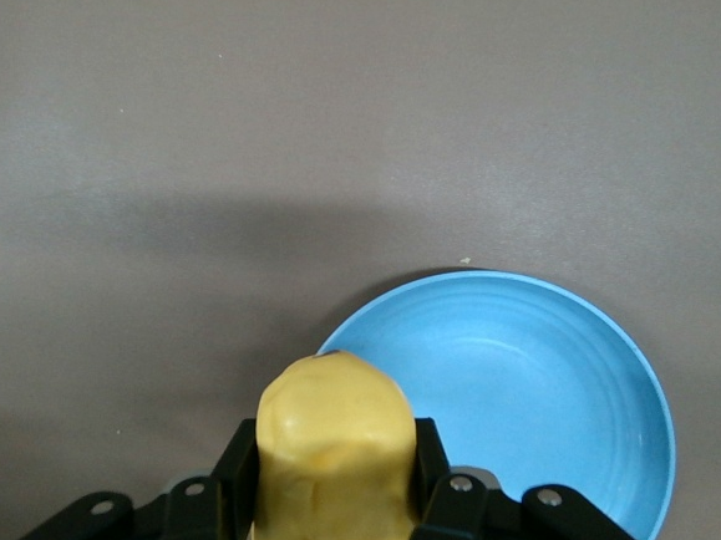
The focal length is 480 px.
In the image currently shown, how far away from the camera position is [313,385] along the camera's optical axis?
0.13 m

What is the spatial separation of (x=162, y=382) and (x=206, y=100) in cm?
16.2

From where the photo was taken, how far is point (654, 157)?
243 mm

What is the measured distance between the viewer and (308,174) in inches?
10.28

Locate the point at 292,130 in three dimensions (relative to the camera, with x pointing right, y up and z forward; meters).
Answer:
(-0.037, 0.075, 0.260)

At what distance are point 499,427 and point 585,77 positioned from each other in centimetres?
18.8

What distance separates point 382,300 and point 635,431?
14.7cm

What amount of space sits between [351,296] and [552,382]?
11.6 cm

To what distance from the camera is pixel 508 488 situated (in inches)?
10.18

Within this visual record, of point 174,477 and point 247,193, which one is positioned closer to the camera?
point 247,193

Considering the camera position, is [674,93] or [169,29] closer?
[674,93]

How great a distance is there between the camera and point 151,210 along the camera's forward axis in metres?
0.27

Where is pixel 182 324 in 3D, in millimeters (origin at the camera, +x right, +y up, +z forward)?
(-102, -31, 276)

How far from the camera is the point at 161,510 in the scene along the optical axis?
0.370 feet

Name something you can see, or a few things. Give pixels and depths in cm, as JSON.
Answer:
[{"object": "potato", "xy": [333, 458], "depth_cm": 12.1}, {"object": "plate", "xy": [541, 390], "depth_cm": 25.3}]

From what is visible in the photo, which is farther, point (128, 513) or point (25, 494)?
point (25, 494)

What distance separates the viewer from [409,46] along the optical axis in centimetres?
24.9

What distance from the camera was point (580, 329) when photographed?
241 mm
